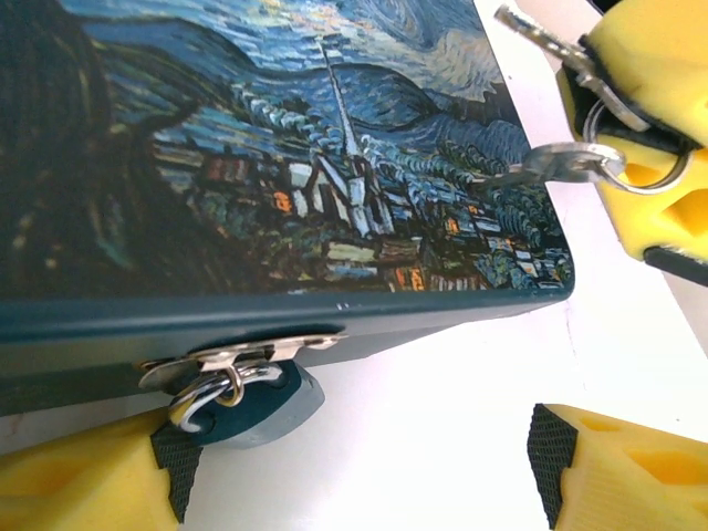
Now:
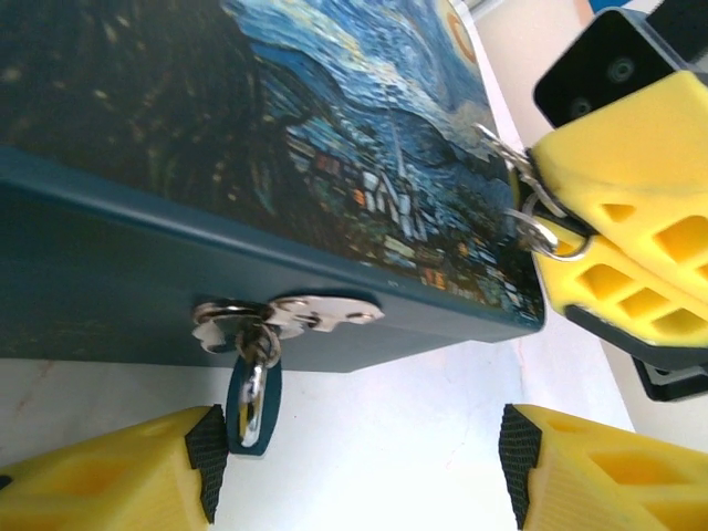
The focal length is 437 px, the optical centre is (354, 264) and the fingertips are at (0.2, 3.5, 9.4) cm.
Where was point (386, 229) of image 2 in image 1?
[328, 234]
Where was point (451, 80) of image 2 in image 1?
[426, 8]
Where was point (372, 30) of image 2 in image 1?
out of view
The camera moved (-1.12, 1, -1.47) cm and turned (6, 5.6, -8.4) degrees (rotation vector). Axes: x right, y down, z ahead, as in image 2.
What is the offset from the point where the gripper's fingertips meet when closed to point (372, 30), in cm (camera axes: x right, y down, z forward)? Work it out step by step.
In image 1: out of view, so can't triangulate
Estimated depth ~ 9.6 cm
Right of the camera = (x - centre x) * depth / focal length = (372 - 354) * 9.6 / 437 = 0.4 cm
Down from the camera = (y - centre y) * depth / focal length = (30 - 264) * 9.6 / 437 = -5.1 cm
From the fingertips = (right, down, depth) - fingertips = (0.4, -5.1, 9.6) - (0.2, 3.5, 9.4) = (0.2, -8.6, 0.2) cm
Would the fingertips close on that exact spot? no
